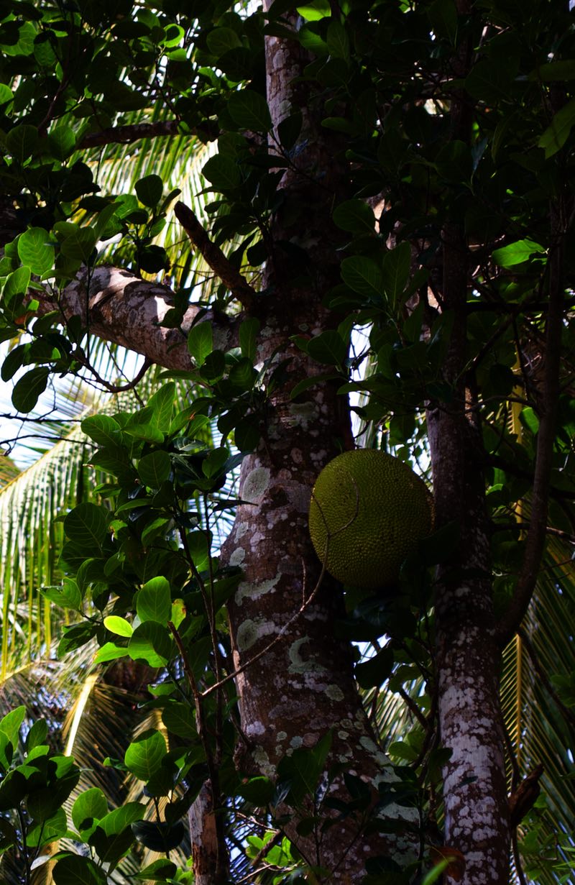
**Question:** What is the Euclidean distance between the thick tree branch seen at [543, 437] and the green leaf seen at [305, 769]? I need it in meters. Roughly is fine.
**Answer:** 0.81 m or so.

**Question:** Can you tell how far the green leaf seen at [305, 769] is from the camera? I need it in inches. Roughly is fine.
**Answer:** Roughly 106 in from the viewpoint.

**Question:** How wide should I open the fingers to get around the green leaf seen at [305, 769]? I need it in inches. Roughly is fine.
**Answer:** About 3 in.

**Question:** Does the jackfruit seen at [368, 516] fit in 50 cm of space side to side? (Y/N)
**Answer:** Y.

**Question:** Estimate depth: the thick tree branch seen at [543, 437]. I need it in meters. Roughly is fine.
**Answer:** Looks like 2.88 m.

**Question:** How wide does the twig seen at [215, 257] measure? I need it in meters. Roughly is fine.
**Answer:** The twig seen at [215, 257]: about 0.04 m.

